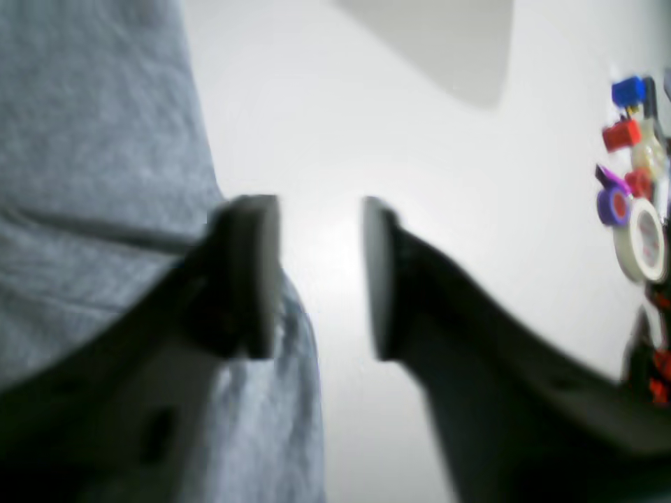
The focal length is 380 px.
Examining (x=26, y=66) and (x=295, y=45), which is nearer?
(x=26, y=66)

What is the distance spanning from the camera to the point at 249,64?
24.3 cm

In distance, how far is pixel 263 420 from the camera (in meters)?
0.224

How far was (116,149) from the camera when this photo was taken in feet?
0.636

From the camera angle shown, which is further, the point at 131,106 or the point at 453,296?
the point at 131,106

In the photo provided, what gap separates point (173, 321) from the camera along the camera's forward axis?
71 mm

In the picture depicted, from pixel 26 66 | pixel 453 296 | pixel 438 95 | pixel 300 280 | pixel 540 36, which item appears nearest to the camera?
pixel 453 296

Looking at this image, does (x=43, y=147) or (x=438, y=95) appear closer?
(x=43, y=147)

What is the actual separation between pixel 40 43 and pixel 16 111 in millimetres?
37

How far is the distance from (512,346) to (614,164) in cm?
66.4

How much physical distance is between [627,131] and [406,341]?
654 millimetres

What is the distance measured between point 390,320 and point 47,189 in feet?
0.579

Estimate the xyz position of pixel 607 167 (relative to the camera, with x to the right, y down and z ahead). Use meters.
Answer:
(0.397, -0.123, 0.574)

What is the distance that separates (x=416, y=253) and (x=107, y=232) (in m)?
0.166

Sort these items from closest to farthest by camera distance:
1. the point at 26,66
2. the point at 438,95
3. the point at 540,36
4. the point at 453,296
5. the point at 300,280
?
the point at 453,296 < the point at 26,66 < the point at 300,280 < the point at 438,95 < the point at 540,36

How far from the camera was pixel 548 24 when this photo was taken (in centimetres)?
51.9

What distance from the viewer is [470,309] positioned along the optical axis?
0.073 m

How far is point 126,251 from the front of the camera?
0.629ft

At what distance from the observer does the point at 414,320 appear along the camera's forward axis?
0.088m

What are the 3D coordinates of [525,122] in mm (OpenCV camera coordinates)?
(220, -150, 455)

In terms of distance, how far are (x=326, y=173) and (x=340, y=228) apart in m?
0.040

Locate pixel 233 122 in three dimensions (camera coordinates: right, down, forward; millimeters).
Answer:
(-63, -79, 234)

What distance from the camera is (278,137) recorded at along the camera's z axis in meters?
0.252
